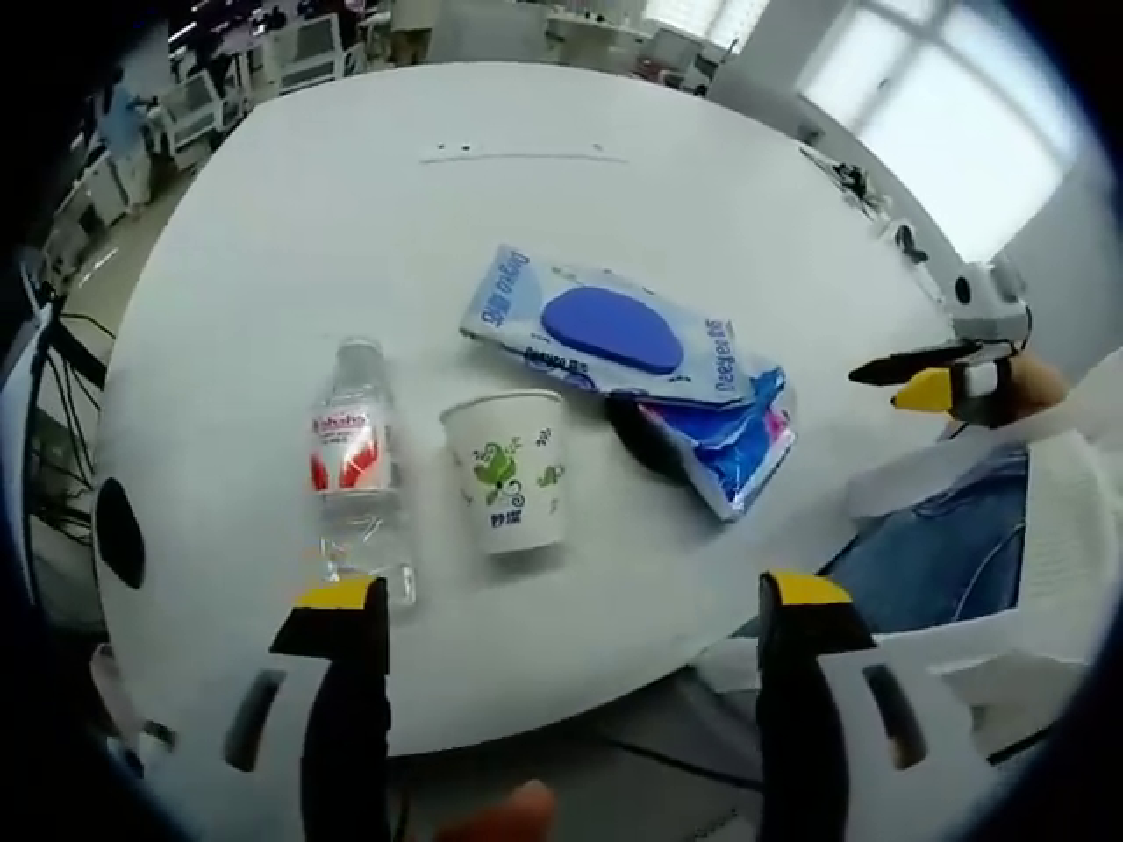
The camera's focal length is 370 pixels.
**Depth from the camera, the bottle as reference: is the wet-wipe pack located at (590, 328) farther or closer?
a. closer
b. farther**
b.

**Check this for me: is the paper cup narrower than 30mm?
a. Yes
b. No**
b.

**Which way across the photo must the bottle be dragged so that it reaches the wet-wipe pack? Pick right or left.
a. right
b. left**
a.

**In the image, is the wet-wipe pack up or down from the bottle?
a. up
b. down**
a.

